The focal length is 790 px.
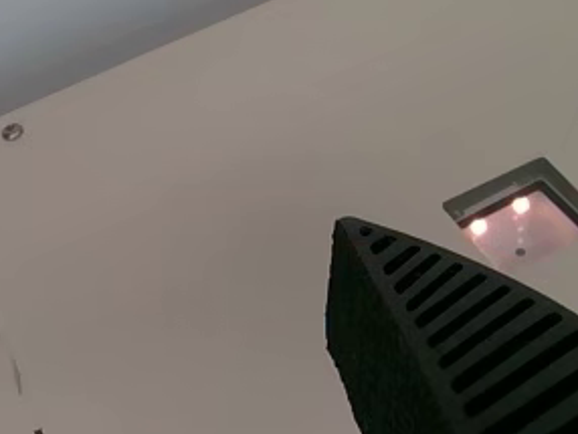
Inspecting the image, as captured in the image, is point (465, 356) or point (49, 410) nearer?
point (465, 356)

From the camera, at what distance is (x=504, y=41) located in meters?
0.493

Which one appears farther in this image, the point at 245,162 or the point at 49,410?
the point at 245,162

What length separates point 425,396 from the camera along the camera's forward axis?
96 millimetres

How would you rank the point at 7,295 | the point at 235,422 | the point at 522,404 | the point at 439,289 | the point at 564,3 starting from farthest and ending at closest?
the point at 564,3, the point at 7,295, the point at 235,422, the point at 439,289, the point at 522,404

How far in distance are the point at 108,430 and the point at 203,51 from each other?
0.854 ft

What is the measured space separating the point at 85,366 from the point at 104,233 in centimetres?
8.1

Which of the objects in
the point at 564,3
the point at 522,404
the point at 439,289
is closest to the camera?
the point at 522,404

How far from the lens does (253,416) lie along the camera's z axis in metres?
0.360

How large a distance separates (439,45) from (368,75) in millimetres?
47

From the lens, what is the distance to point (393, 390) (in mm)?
107

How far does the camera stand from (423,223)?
0.418m

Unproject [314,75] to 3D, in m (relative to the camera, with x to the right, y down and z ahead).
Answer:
(0.014, -0.086, 0.489)

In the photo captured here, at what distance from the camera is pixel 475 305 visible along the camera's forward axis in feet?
0.352

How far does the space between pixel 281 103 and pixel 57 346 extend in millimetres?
196

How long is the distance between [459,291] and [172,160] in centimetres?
36.0

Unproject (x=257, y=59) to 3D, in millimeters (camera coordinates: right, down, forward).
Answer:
(-21, -99, 503)

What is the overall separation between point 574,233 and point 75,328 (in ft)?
0.824

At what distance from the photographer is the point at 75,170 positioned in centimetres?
45.9

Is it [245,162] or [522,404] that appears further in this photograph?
[245,162]

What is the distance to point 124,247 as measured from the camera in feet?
1.385

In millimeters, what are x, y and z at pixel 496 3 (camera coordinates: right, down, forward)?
(125, -132, 514)

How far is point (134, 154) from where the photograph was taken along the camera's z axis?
1.518 feet
